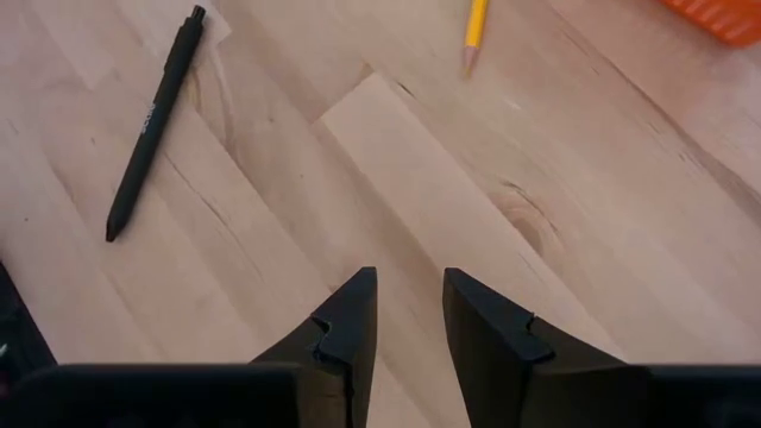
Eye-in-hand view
(1) If the camera were level and pointing due north, would the black pen located at (192,30) be toward the east or west?
1. west
2. east
Solution: 1
(2) To bring the yellow pencil located at (473,35) horizontally closer to the black pen located at (192,30), is moving it leftward in the image the wrong way?
1. no
2. yes
Solution: 1
(3) Poking the orange bin located at (730,23) so it moves away from the image's vertical centre line: left or right side?
1. left
2. right
Solution: 1
